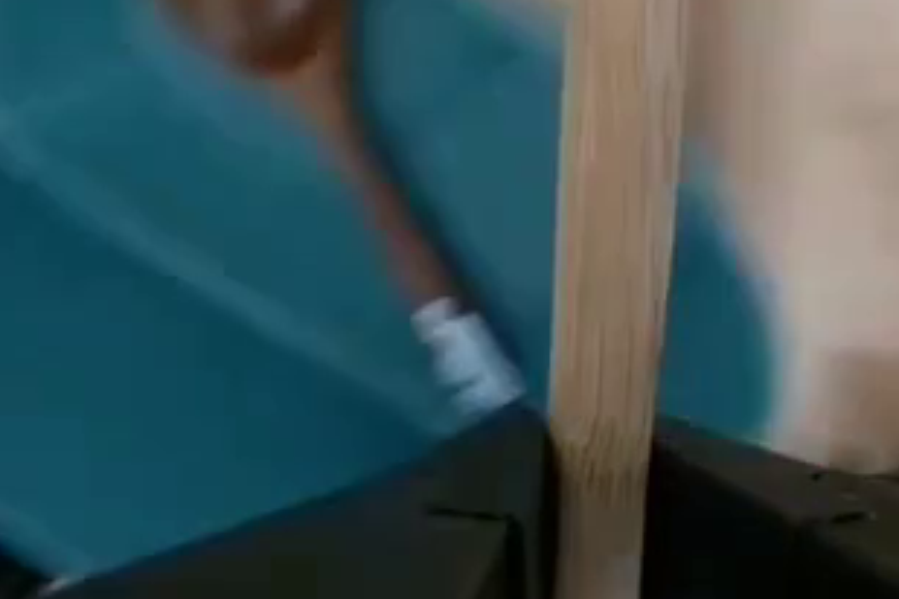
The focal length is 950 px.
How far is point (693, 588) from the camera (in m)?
0.082
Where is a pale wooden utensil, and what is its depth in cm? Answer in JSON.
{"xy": [618, 175], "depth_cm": 8.7}
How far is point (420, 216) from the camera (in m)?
0.318
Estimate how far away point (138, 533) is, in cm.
27.1
